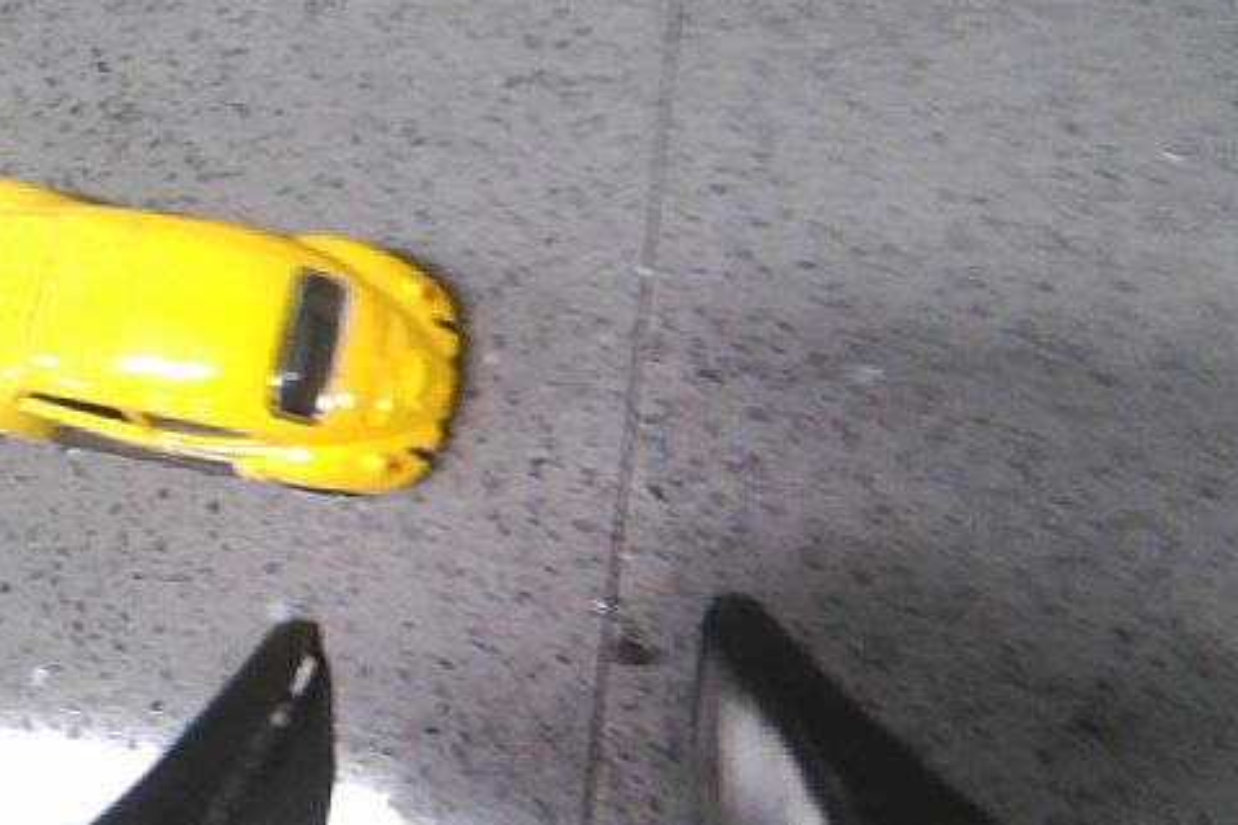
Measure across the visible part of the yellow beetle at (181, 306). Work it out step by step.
Actual size ≈ 4.2 cm
Endpoints: (156, 453), (197, 219)
Size in pixels = sqrt((197 - 156)^2 + (453 - 219)^2) = 238 px
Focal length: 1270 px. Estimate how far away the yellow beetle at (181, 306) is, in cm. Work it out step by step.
Distance = focal length * actual size / size in pixels = 1270 * 4.2 / 238 = 22.4 cm
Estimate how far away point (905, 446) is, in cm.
23.5
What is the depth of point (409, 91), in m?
0.26
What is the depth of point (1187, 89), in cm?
24.5
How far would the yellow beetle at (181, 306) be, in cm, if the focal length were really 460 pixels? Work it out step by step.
Distance = focal length * actual size / size in pixels = 460 * 4.2 / 238 = 8.1 cm
